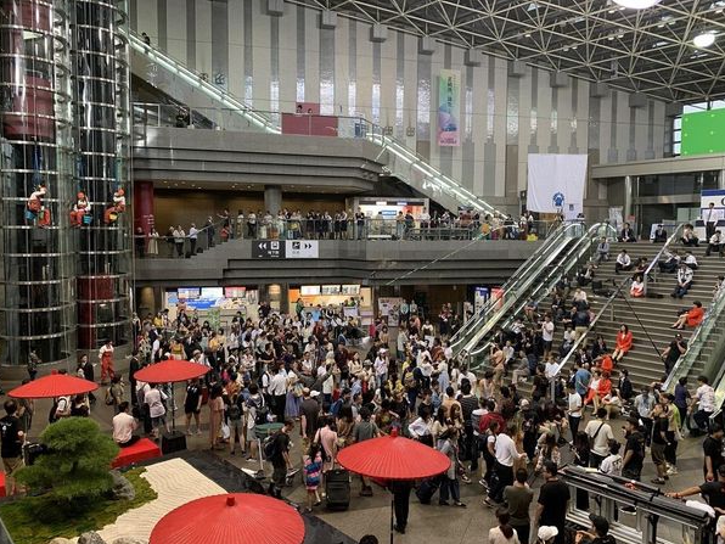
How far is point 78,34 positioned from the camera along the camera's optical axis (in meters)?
19.1

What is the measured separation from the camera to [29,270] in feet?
54.9

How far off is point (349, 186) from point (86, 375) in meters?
15.2

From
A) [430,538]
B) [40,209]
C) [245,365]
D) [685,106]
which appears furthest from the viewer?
[685,106]

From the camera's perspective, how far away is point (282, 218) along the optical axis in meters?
24.2

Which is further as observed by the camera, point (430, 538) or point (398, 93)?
point (398, 93)

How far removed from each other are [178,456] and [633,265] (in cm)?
1545

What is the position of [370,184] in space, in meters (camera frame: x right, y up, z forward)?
(0.36, 3.90, 27.40)

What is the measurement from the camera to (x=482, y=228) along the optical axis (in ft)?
81.4

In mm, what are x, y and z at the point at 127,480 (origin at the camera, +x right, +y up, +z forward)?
(-3420, -3023, 8976)

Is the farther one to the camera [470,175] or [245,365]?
[470,175]

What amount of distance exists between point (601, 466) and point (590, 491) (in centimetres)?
86

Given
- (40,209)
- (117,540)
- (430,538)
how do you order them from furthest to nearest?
(40,209) > (430,538) > (117,540)

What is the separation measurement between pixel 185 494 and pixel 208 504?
387 centimetres

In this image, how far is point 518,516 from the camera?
721 centimetres

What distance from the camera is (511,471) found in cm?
859

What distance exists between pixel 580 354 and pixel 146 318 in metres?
15.0

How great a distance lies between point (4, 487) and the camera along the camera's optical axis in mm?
8996

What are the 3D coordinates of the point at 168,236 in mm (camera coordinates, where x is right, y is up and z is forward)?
(-7390, 1345, 23503)

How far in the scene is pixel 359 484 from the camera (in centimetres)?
986

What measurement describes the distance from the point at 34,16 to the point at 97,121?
3.75 metres

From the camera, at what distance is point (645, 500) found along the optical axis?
7.06 m

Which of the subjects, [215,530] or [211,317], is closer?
[215,530]
